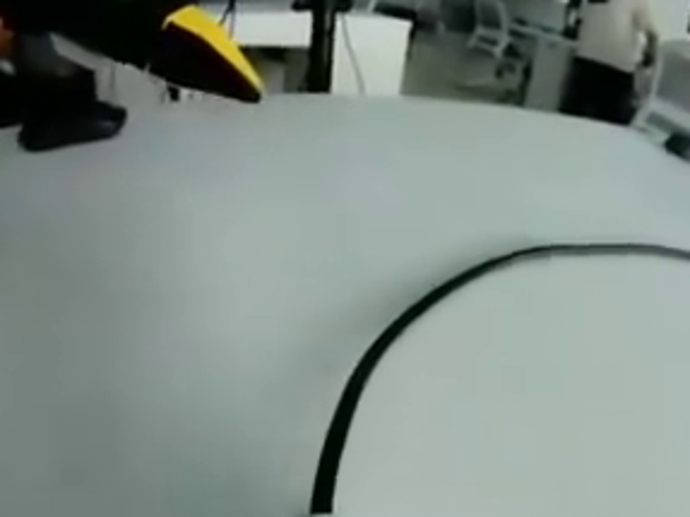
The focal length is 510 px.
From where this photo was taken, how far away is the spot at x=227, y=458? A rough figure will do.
15cm.
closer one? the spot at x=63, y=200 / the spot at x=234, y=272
The spot at x=234, y=272.
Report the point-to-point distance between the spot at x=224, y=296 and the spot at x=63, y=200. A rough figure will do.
16cm.
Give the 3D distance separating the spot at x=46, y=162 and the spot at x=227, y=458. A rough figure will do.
32cm.
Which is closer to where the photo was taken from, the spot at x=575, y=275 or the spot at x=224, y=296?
The spot at x=224, y=296.
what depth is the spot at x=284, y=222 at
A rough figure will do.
29cm.
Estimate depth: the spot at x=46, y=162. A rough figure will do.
36cm.
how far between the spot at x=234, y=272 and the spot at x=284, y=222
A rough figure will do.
6cm.
